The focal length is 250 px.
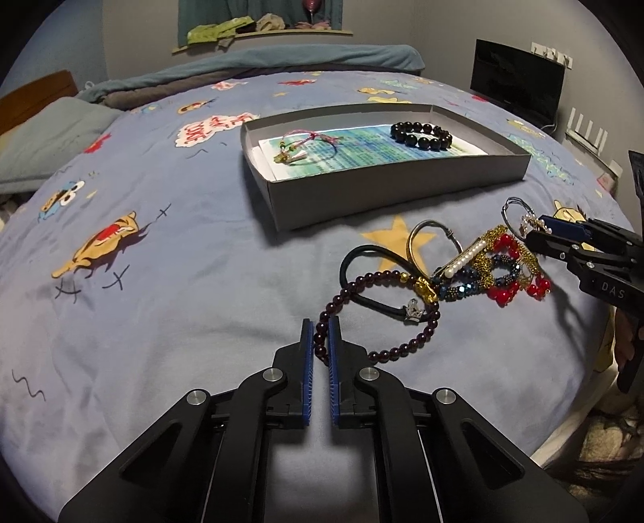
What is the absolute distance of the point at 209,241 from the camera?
0.156 meters

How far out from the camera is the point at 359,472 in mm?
80

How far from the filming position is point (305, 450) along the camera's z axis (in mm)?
86

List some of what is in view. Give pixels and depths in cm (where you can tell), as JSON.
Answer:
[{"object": "black bead bracelet", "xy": [421, 136]}, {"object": "grey box", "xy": [402, 193], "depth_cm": 16.6}, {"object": "dark screen", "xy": [517, 83]}, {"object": "dark purple bead bracelet", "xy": [402, 350]}, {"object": "pink cord bracelet", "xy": [305, 145]}]

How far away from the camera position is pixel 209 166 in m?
0.239

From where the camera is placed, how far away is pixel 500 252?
0.502 ft

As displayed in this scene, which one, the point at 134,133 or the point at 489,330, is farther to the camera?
the point at 134,133

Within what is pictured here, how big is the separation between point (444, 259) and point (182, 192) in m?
0.237

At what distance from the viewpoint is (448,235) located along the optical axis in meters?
0.161

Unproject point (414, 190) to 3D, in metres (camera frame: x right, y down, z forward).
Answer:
(0.068, -0.056, 0.167)

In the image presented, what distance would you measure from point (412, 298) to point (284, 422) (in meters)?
0.098

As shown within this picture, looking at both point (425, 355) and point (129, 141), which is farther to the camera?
point (129, 141)

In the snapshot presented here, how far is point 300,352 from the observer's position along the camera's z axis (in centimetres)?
9.5

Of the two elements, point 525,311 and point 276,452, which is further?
point 525,311

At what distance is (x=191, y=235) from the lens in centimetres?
16.1

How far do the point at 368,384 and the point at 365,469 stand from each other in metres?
0.051

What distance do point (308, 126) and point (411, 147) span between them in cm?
13.1

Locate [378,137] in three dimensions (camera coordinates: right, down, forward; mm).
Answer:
(70, -160, 274)
